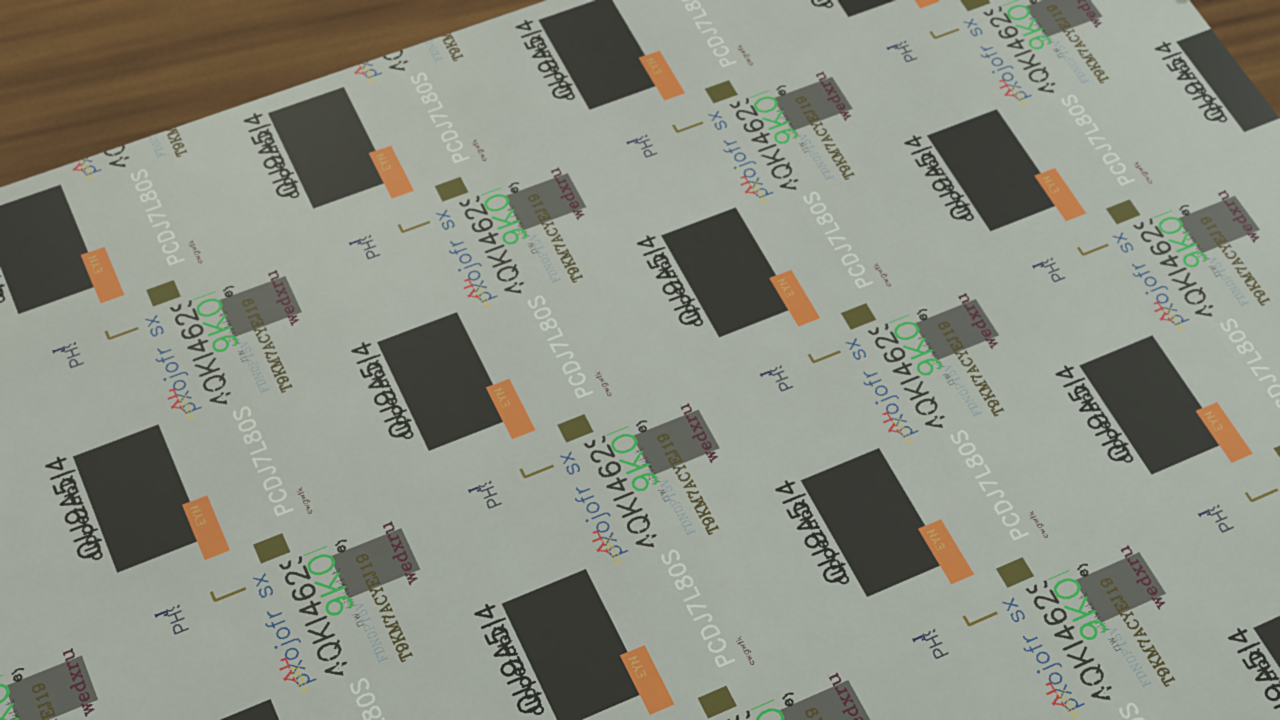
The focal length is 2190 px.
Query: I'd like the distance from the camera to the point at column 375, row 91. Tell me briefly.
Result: Somewhere near 38.7 cm.
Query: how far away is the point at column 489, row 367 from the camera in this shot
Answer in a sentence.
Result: It's about 35.8 cm away.
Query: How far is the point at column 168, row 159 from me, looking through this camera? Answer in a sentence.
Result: It's about 37.8 cm away.
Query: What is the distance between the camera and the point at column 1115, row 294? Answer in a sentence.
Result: The point at column 1115, row 294 sits about 36.8 cm away.
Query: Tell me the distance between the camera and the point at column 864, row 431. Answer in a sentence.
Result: That's 35.3 cm.
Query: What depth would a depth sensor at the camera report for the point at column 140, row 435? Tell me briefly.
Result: Maybe 35.0 cm.
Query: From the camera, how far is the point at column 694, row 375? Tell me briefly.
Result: About 35.8 cm.
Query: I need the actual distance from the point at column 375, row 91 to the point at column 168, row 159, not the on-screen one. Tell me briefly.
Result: About 3.8 cm apart.
